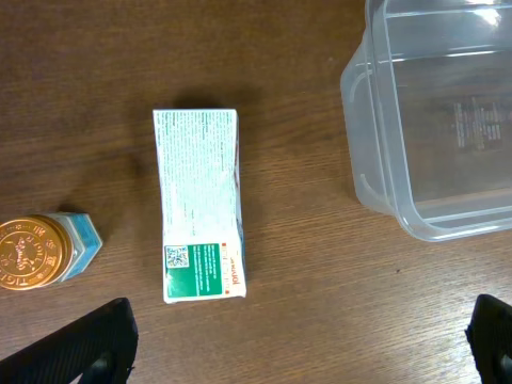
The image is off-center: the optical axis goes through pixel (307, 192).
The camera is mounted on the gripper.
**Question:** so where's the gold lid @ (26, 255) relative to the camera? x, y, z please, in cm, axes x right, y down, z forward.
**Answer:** -14.6, 3.3, 17.9

